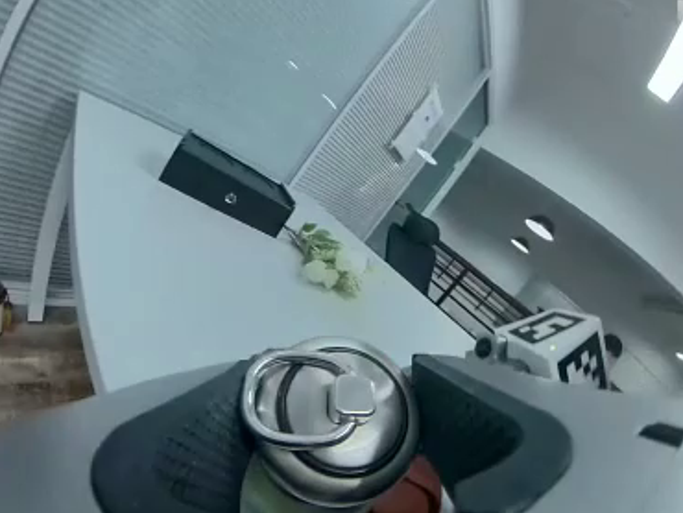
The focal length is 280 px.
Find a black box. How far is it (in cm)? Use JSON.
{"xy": [198, 168], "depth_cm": 43.6}
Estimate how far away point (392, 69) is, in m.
1.24
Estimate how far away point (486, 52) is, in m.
1.75
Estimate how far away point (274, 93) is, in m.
0.92
